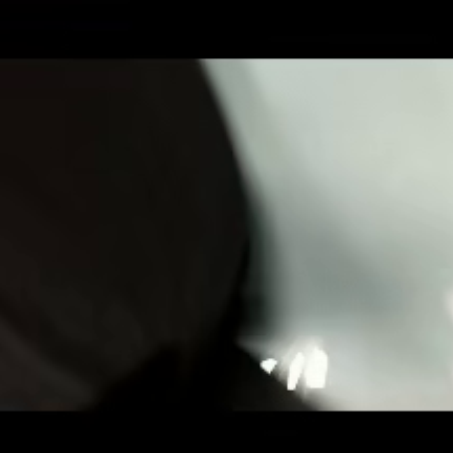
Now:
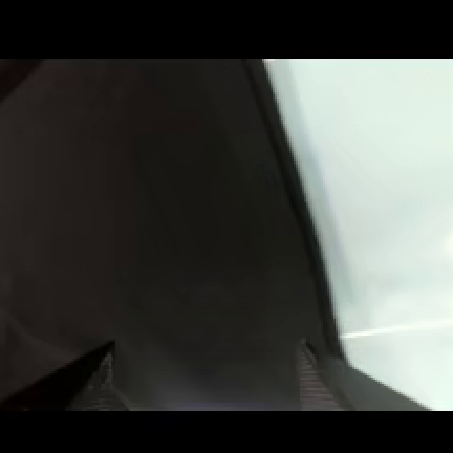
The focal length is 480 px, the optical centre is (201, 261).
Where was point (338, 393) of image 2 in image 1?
on the gripper
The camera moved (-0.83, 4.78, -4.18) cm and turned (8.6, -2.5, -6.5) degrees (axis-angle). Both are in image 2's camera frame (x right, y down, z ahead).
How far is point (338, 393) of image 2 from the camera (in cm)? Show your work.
In image 1: it moves with the camera, so can't triangulate
Depth ≈ 15.2 cm
